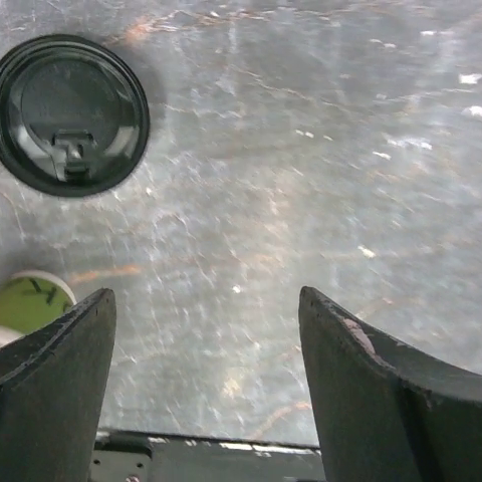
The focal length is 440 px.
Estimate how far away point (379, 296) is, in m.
0.367
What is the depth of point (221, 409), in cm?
40.1
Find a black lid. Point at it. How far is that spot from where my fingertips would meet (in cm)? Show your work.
Where the fingertips would meet: pixel (205, 297), depth ≈ 14.9 cm
Black lid: pixel (66, 104), depth ≈ 26.0 cm
Forward = object depth − fingertip depth = 26.0 − 14.9 = 11.1 cm
Right of the fingertips ≈ -8.5 cm
Down from the fingertips ≈ -10.1 cm
Straight-line distance = √(forward² + right² + down²) = √(11.1² + (-8.5)² + (-10.1)²) = 17.2 cm
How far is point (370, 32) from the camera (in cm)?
28.7
